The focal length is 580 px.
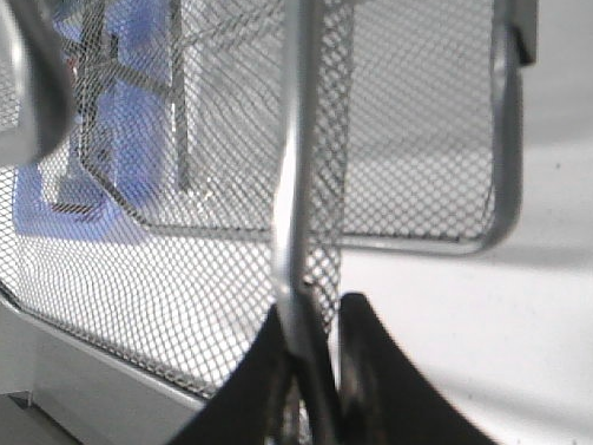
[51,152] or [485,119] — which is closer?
[51,152]

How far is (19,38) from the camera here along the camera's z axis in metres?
0.07

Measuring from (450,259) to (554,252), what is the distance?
0.04 meters

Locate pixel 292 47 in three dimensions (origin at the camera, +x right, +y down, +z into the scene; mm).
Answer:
(0, -24, 79)

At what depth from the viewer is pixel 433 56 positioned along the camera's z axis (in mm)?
198

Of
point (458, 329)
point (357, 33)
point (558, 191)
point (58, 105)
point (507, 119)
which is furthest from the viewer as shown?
point (357, 33)

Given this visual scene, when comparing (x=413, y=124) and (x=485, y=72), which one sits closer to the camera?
(x=485, y=72)

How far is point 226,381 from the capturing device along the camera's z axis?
0.09 meters

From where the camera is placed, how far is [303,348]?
0.298ft

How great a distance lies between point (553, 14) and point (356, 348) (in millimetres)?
125

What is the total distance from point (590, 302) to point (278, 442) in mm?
118

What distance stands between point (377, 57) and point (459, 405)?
0.420 feet

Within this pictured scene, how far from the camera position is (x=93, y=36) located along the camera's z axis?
284 mm

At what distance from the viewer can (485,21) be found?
0.18 metres

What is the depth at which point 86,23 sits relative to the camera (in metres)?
0.28

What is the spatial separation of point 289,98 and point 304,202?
0.01 meters

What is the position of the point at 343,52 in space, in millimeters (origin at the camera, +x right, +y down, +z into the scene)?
(16, -58, 193)

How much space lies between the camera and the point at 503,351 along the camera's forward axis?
178 millimetres

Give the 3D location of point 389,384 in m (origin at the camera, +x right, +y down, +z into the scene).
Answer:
(0.013, 0.022, 0.082)

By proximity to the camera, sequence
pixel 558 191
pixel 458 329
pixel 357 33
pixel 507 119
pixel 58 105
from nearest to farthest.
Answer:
pixel 58 105 → pixel 507 119 → pixel 558 191 → pixel 458 329 → pixel 357 33

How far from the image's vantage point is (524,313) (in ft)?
0.57

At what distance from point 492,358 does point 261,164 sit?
0.421 ft

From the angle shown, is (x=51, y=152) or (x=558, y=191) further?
(x=558, y=191)
